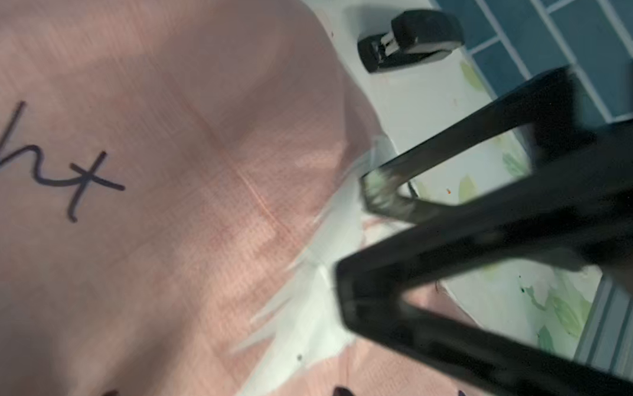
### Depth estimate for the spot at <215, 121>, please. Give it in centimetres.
approx. 14.7cm

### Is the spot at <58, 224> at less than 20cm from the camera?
yes

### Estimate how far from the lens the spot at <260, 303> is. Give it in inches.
approx. 5.6in

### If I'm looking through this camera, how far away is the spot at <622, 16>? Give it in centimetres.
approx. 41.8cm

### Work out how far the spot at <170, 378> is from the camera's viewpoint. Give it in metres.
approx. 0.121m

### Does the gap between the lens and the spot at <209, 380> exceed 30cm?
no

